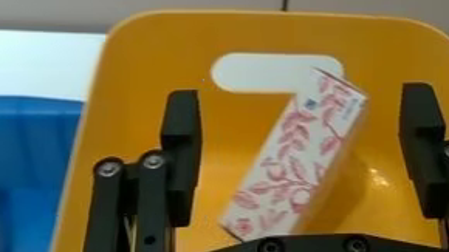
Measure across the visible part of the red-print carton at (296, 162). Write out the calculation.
Physical size ≈ 3.9 cm
Opposite edges: (264, 144), (329, 181)
Apparent size = √((329 − 264)² + (181 − 144)²) = 75 px
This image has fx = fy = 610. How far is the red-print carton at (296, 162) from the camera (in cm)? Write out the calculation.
Depth = focal length × physical size / apparent size = 610 × 3.9 / 75 = 31.7 cm
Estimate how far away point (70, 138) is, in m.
0.350
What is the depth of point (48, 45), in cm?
48.8
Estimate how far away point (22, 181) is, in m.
0.370
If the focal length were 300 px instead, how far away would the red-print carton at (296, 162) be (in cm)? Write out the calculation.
Depth = focal length × physical size / apparent size = 300 × 3.9 / 75 = 15.6 cm
